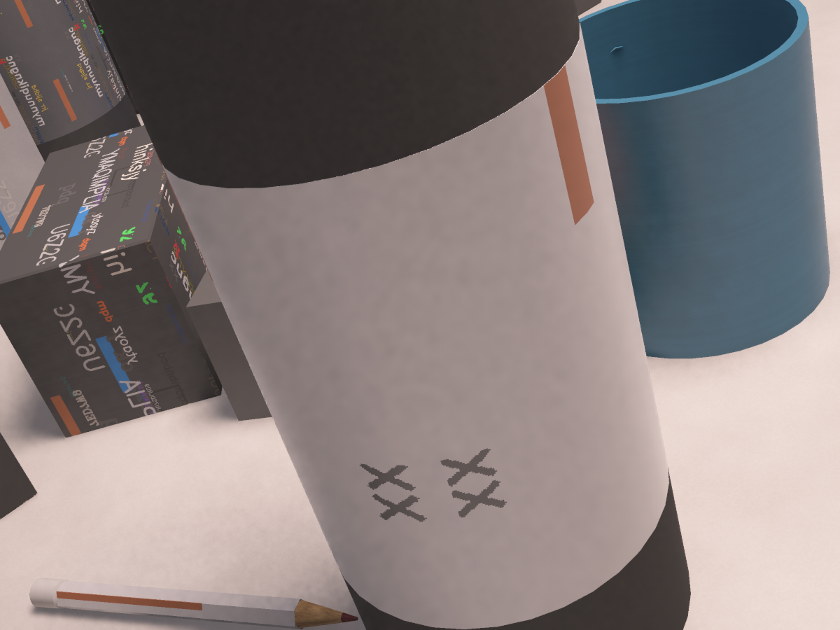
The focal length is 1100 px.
Please tell me the depth of the box near 105,288 as seen from the camera. I need it in millimetres.

Maybe 400mm.

Which of the spot at pixel 536,477 and the spot at pixel 688,124 is at the front, depth-wise?

The spot at pixel 536,477 is in front.

Distance from camera: which is greater, the mug near 712,167 or the spot at pixel 27,180?

Looks like the spot at pixel 27,180.

Tell me the distance between the camera and the pencil near 184,604. I need it in millimetres.

Approximately 327mm.

The spot at pixel 57,213 vs the spot at pixel 269,600: how much deeper into the scene is the first in millimetres?

The spot at pixel 57,213 is 117mm farther back.

